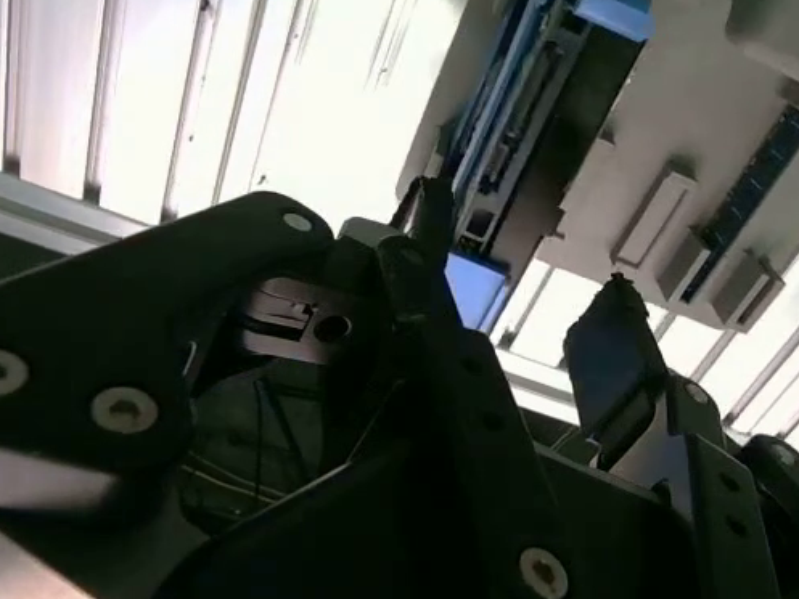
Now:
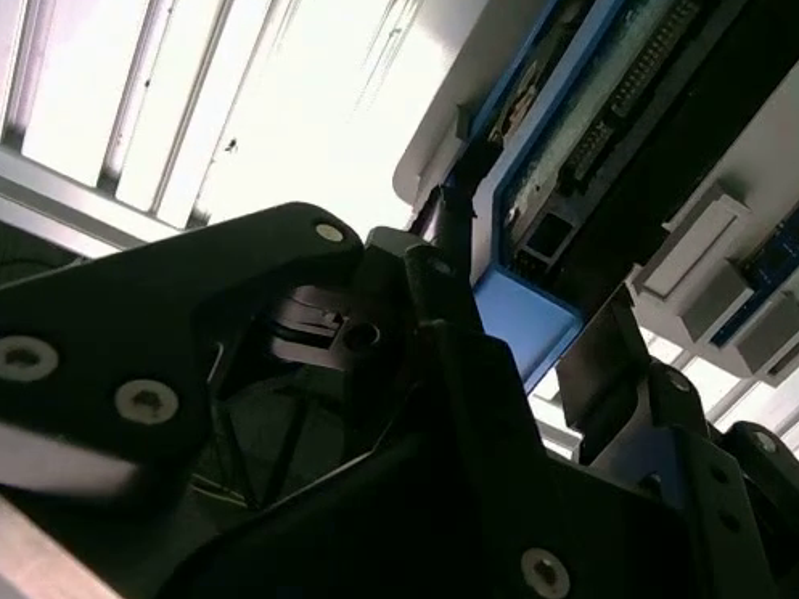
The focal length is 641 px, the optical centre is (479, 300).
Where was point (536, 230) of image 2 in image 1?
[470, 219]
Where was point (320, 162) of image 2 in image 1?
[335, 185]
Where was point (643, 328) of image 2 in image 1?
hidden
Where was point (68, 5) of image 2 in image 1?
[125, 85]
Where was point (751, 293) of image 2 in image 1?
[708, 253]
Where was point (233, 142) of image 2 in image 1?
[264, 176]
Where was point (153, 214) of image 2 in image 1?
hidden
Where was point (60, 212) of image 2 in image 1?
hidden
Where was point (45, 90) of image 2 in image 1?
[113, 153]
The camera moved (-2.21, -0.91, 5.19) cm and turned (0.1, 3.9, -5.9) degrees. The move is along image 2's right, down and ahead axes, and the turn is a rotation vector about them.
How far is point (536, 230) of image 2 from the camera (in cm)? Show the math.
Same point in image 1: (470, 219)
Lens distortion: small
With the camera's turn undone = (470, 219) rotated by (-0.1, -3.9, 5.9) degrees = (435, 217)
Disparity in x = 435 − 536 = -101 px
Pixels from centre = 435 − 479 = -44 px
Depth = (focal length × move right − pixels from centre × move ahead) ÷ disparity = (641 × (-2.21) − (-44) × 5.19) ÷ (-101) = (-1416.61 − (-228.36)) ÷ (-101) = -1188.25 ÷ (-101) = 11.8 cm
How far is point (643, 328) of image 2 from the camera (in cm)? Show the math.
Same point in image 1: hidden, so can't triangulate
Depth by eye ≈ 30.6 cm
